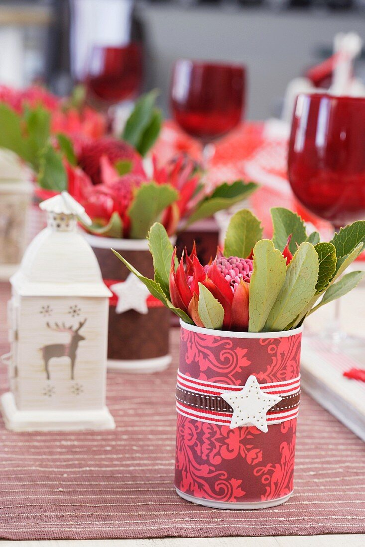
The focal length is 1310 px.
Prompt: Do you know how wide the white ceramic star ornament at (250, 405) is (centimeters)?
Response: 3.1 cm or so.

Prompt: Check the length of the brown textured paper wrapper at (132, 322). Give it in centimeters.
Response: Maybe 9.2 cm.

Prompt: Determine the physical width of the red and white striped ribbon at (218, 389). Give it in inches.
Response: About 1.0 in across.

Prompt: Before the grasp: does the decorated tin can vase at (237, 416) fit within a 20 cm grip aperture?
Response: yes

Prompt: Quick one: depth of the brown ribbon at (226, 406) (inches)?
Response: Approximately 31.7 in.

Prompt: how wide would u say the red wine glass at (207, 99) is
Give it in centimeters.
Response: The red wine glass at (207, 99): about 8.5 cm.

